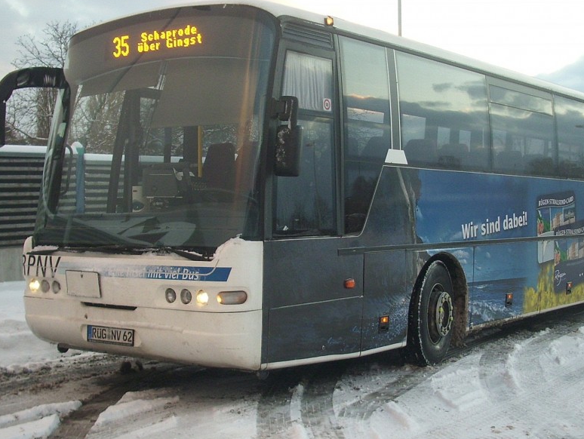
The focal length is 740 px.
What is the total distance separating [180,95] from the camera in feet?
20.8

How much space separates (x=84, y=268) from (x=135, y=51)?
1.94 metres

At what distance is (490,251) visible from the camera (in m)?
8.96

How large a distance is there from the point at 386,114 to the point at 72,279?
3355mm

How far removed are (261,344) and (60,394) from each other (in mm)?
2051

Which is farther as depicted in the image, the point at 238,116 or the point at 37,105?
the point at 37,105

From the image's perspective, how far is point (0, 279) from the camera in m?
13.2

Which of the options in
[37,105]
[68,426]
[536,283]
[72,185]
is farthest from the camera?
[37,105]

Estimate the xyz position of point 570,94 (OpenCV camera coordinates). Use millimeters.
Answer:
(4316, -1935, 11210)

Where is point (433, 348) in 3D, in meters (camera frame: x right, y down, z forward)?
(1.54, 1.41, 8.00)

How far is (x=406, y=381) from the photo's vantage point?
731 cm

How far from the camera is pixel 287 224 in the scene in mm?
6161

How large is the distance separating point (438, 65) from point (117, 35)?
364 centimetres

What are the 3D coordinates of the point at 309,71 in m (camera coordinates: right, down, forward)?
(0.16, -1.31, 6.52)

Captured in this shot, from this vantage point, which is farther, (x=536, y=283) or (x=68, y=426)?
(x=536, y=283)

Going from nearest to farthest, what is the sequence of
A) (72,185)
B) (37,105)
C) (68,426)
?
(68,426) < (72,185) < (37,105)

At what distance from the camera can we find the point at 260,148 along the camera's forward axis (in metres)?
5.96

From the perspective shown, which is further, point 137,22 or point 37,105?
point 37,105

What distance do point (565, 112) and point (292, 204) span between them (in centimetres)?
646

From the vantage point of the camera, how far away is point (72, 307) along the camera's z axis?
260 inches

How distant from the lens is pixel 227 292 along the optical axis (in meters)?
5.79

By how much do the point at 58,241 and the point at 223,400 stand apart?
6.65 feet

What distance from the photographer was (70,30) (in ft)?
89.5
